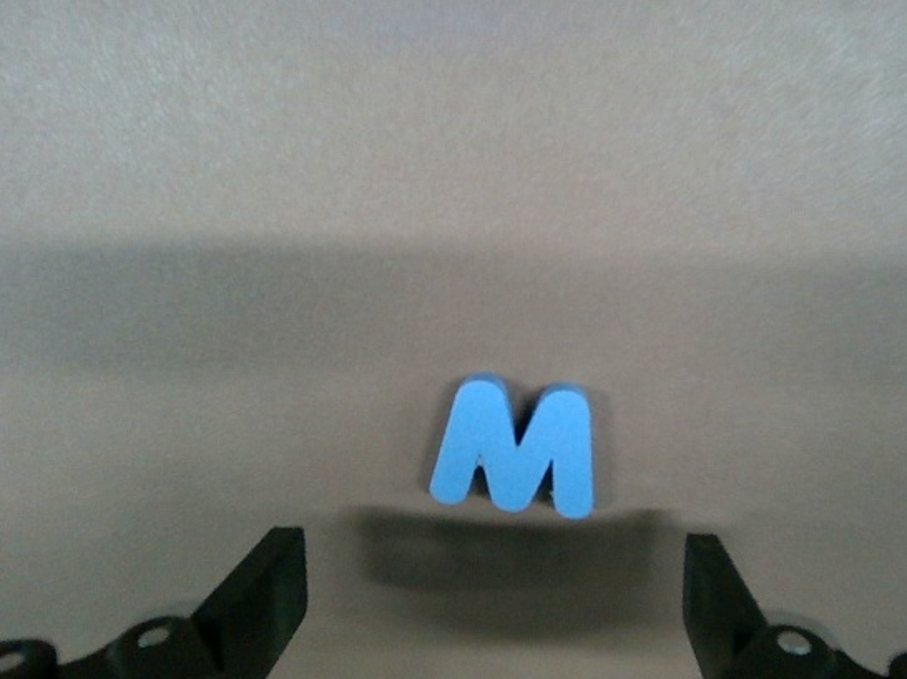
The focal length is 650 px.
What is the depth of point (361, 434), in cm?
15.0
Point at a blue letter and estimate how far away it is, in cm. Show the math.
Pixel: (477, 439)
Edge pixels: (444, 437), (589, 453)
Apparent span = sqrt((589 - 444)^2 + (453 - 437)^2) = 146 px
True span ≈ 3.2 cm
Depth = focal length * true span / apparent span = 650 * 3.2 / 146 = 14.2 cm
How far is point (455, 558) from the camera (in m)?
0.156
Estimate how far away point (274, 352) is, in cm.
14.6
